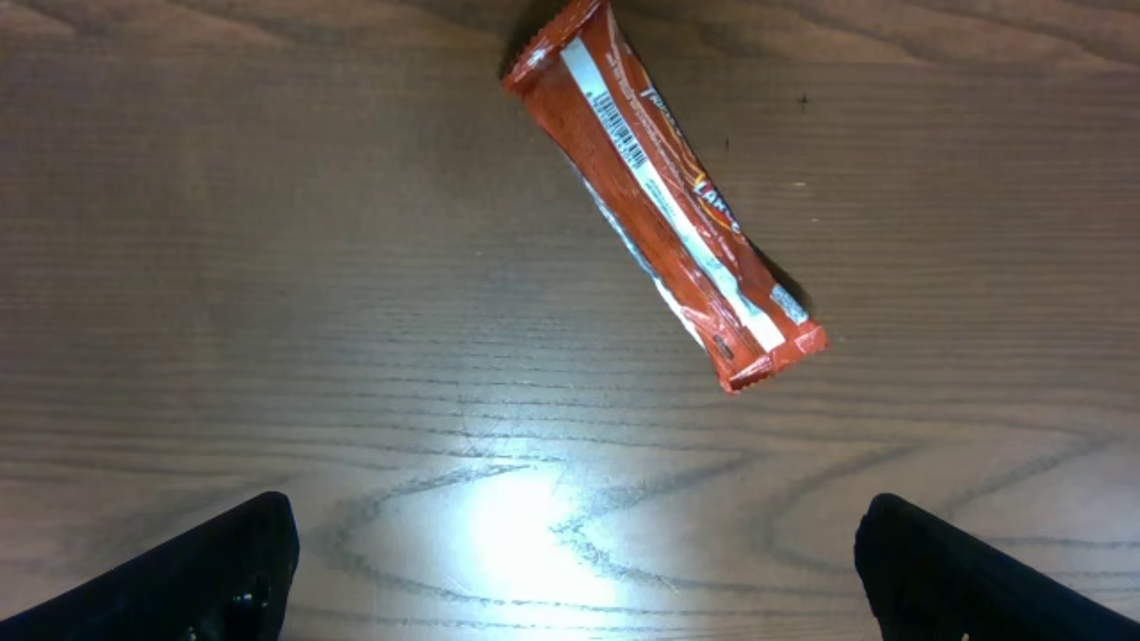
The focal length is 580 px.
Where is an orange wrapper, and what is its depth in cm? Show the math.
Position in the image: (579, 79)
Edges: (614, 229), (704, 170)
Size in the image = √((704 - 614)² + (229 - 170)²) = 108 px
Physical size ≈ 4.5 cm
Distance = focal length × physical size / size in the image = 580 × 4.5 / 108 = 24.2 cm
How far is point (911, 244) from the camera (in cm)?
27.0
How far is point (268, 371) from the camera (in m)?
0.246
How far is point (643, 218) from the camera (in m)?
0.245
